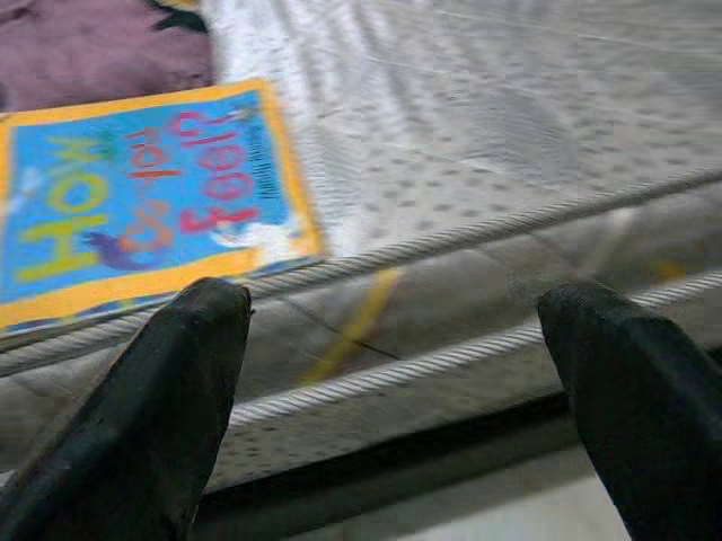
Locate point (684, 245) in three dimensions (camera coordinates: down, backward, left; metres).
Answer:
(-0.012, -0.269, -0.189)

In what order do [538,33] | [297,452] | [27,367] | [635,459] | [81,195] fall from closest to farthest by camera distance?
1. [635,459]
2. [27,367]
3. [81,195]
4. [297,452]
5. [538,33]

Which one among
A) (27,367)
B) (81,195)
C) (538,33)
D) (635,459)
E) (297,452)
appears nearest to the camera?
(635,459)

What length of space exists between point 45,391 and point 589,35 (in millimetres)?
452

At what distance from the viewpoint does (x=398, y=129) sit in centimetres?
31.8

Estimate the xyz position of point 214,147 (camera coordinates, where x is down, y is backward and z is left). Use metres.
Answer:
(-0.078, -0.301, 0.096)

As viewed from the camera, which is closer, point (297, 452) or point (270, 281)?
point (270, 281)

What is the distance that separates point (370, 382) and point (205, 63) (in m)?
0.282

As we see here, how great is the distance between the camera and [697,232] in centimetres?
26.7

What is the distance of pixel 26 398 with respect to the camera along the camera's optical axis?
23.0 centimetres

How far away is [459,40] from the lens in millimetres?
389

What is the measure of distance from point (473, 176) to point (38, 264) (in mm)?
252

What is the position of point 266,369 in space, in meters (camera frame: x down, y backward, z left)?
(0.057, -0.251, 0.052)

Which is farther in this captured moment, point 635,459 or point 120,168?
point 120,168

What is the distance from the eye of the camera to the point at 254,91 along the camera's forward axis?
1.098ft

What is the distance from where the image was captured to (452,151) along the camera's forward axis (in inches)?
11.76

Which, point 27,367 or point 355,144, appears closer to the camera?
point 27,367

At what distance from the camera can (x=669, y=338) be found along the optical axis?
0.222 feet

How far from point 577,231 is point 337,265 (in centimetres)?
13.5

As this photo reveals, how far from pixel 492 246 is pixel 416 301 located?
0.052 metres

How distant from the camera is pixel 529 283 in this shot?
10.18 inches

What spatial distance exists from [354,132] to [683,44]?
267mm

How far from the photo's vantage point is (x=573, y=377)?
0.290 ft
